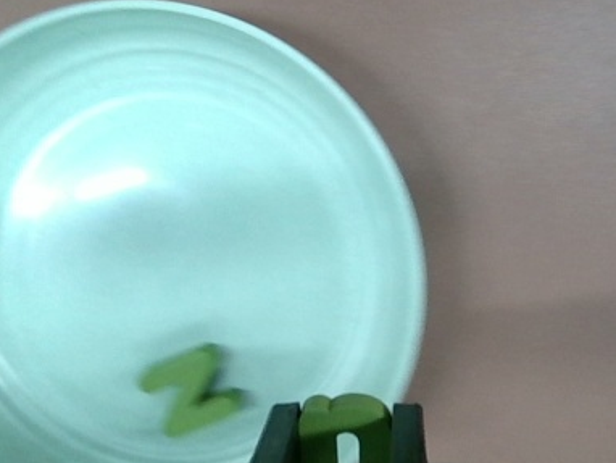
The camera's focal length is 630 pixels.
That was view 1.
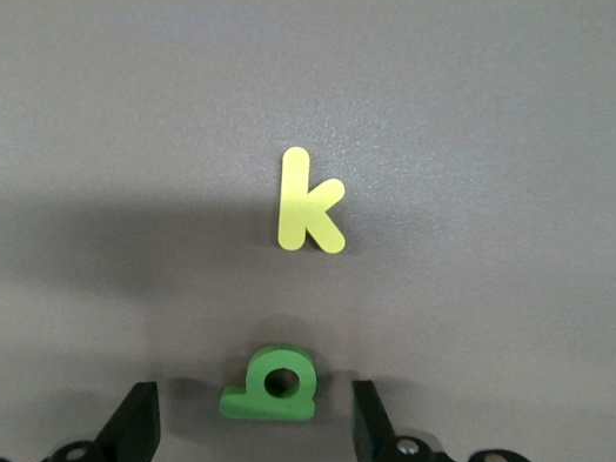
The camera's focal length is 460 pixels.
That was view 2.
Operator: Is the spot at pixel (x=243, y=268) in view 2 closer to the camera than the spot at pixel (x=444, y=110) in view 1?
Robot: Yep.
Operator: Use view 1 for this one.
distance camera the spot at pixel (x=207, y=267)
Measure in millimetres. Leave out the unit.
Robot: 249
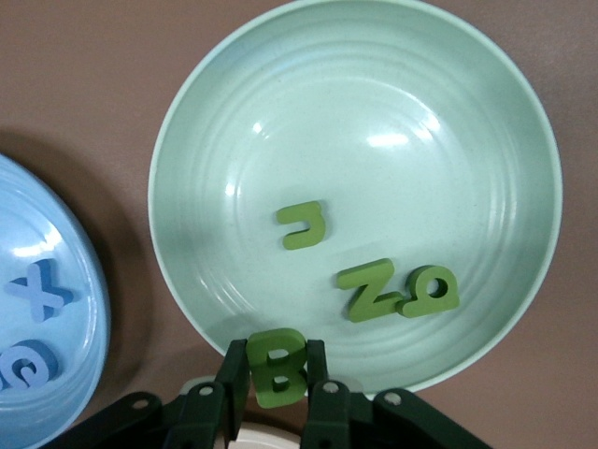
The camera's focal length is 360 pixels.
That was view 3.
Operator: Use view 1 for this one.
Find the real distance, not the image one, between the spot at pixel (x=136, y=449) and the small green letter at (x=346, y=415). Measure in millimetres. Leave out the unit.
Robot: 146
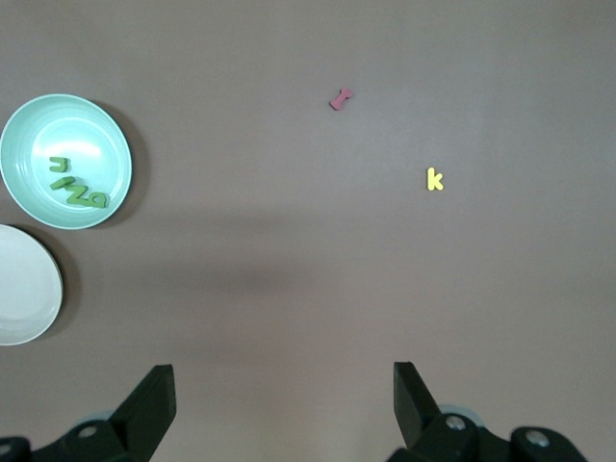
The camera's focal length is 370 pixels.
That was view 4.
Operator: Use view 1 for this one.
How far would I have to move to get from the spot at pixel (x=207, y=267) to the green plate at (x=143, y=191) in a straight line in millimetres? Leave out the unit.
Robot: 38
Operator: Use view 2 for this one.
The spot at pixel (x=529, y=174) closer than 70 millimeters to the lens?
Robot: Nope.
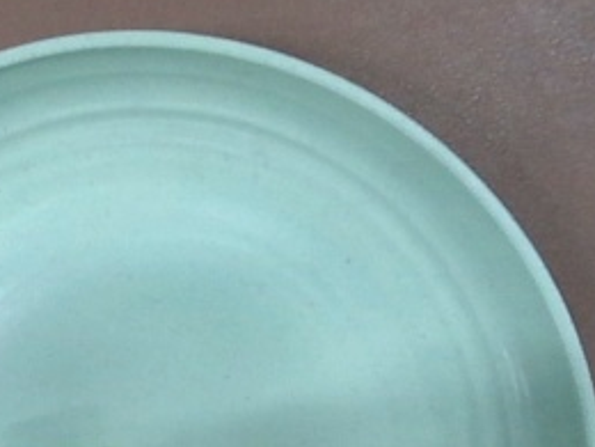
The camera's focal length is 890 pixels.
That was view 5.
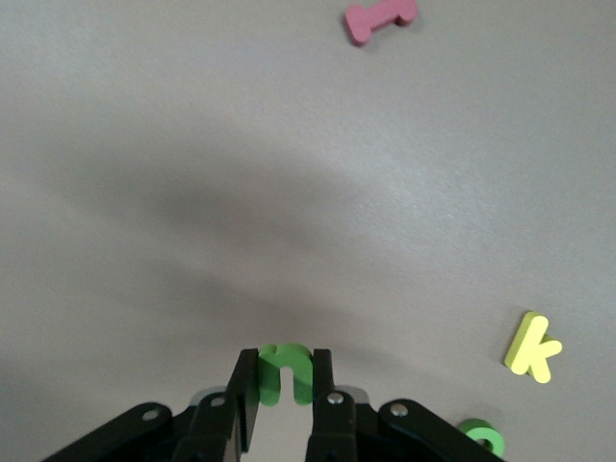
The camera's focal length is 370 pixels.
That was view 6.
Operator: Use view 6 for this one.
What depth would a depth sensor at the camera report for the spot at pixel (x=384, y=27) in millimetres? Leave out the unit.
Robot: 179
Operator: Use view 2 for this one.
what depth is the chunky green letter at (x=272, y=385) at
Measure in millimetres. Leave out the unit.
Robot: 158
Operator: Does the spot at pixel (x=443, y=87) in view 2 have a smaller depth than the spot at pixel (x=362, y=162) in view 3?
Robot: Yep.
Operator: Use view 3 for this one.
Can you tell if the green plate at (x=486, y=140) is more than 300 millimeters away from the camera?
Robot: Nope.
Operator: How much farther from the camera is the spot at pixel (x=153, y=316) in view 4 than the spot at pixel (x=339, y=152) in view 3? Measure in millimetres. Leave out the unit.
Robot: 421
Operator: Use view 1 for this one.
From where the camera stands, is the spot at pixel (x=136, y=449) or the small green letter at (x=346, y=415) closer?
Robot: small green letter at (x=346, y=415)
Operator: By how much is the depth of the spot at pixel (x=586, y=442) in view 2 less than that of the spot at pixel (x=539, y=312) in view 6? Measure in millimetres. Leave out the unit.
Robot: 30
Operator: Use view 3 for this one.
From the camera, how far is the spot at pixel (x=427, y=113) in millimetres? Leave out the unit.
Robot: 183
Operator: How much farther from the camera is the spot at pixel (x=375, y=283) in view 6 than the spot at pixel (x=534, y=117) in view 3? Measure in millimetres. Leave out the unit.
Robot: 34
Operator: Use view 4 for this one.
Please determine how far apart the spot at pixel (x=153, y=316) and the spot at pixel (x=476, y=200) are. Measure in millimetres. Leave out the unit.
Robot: 549
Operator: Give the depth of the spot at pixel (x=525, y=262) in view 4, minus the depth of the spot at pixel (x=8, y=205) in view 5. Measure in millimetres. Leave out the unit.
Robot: 383
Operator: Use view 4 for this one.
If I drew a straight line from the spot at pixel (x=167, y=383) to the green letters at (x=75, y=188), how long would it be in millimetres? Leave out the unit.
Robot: 545
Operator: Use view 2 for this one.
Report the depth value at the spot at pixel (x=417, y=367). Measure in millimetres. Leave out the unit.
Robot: 160
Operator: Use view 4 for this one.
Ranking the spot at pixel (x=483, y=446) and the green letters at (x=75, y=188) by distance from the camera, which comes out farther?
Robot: green letters at (x=75, y=188)
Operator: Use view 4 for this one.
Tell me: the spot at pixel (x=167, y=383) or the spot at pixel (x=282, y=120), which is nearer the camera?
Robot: spot at pixel (x=167, y=383)
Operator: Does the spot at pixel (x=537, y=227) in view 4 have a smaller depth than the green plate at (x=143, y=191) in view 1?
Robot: Nope.
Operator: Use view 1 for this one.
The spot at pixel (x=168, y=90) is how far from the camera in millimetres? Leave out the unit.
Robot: 239
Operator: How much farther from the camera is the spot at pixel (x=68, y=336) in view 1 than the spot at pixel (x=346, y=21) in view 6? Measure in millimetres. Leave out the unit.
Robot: 88
